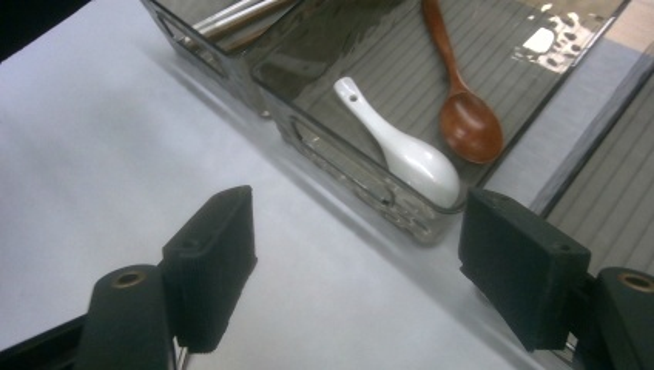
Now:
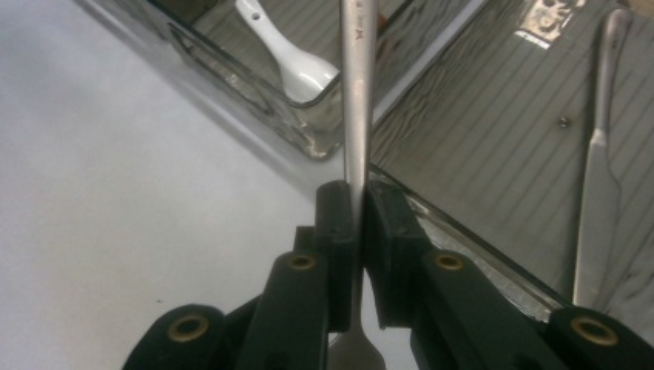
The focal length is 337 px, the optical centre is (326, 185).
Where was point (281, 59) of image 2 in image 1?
[384, 142]
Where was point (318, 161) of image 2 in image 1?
[427, 246]
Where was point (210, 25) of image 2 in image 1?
[307, 104]
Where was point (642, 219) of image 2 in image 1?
out of view
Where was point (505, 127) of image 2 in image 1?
[624, 215]
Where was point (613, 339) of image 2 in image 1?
on the gripper
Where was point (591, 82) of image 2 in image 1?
out of view
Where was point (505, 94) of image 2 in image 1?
[619, 180]
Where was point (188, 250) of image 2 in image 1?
[297, 337]
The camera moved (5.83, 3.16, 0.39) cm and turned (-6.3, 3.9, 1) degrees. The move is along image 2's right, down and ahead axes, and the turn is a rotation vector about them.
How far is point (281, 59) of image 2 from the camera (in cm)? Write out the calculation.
Match in image 1: (384, 142)
Lens distortion: small
Without the rotation = (384, 142) rotated by (6.3, -3.9, -1) degrees = (360, 103)
Disparity in x = 360 − 281 = 79 px
Pixels from centre = 360 − 326 = 34 px
Depth = (focal length × move right − pixels from centre × move ahead) / disparity = (337 × 5.83 − 34 × 0.39) / 79 = (1964.71 − 13.26) / 79 = 1951.45 / 79 = 24.7 cm
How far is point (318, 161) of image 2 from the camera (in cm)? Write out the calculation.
Match in image 1: (427, 246)
Lens distortion: small
Without the rotation = (427, 246) rotated by (6.3, -3.9, -1) degrees = (402, 206)
Disparity in x = 402 − 318 = 84 px
Pixels from centre = 402 − 326 = 76 px
Depth = (focal length × move right − pixels from centre × move ahead) / disparity = (337 × 5.83 − 76 × 0.39) / 84 = (1964.71 − 29.64) / 84 = 1935.07 / 84 = 23.0 cm
